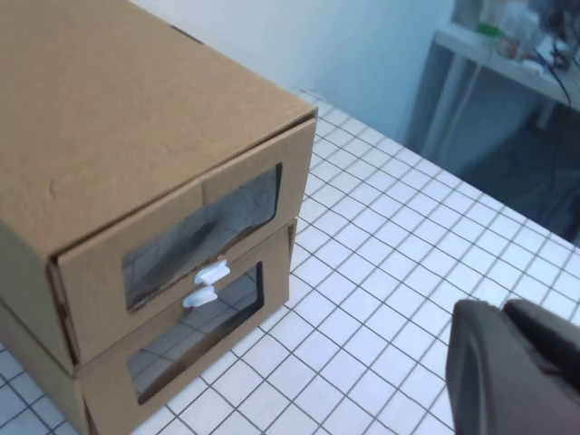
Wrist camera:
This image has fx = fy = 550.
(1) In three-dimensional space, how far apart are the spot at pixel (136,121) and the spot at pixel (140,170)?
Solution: 0.060 m
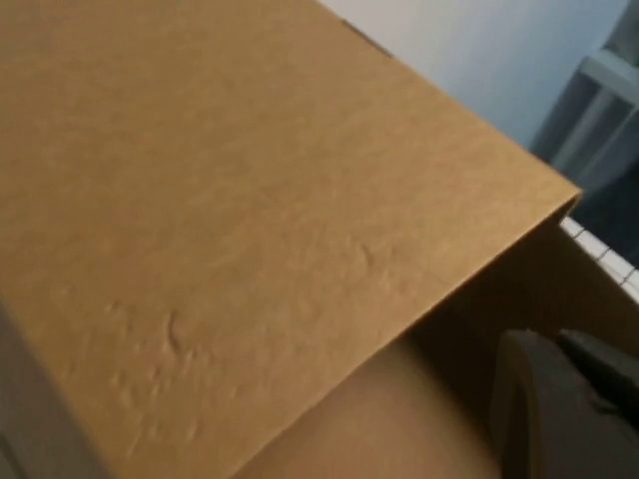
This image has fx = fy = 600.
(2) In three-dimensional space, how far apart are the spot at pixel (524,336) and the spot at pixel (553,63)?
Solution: 1.062 m
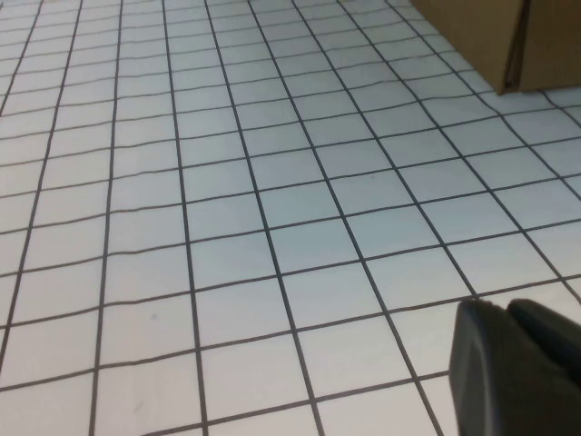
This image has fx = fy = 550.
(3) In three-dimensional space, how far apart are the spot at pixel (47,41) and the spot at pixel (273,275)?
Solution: 0.393 m
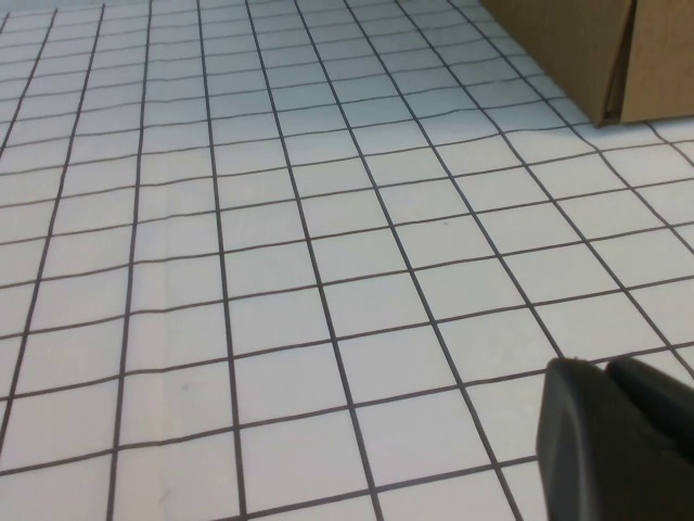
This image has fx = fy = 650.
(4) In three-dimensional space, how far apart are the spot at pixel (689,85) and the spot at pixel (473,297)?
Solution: 0.216 m
